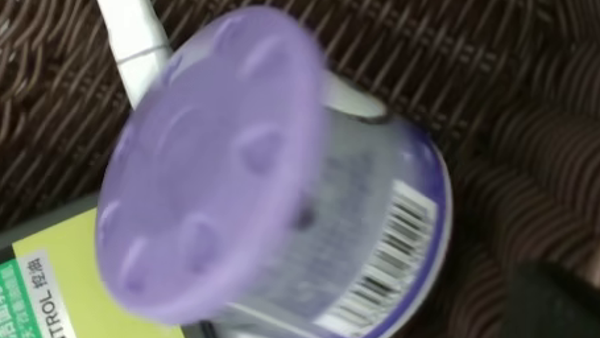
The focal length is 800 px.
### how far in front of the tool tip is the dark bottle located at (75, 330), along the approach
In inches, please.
About 1.9 in

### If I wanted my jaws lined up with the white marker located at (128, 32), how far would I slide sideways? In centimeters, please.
2.8 cm to the left

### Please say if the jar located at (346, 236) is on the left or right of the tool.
Right

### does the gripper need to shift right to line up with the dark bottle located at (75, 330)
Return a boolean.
False

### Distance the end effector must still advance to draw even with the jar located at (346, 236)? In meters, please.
About 0.017 m

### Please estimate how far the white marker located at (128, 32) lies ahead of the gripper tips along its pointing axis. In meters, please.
About 0.105 m

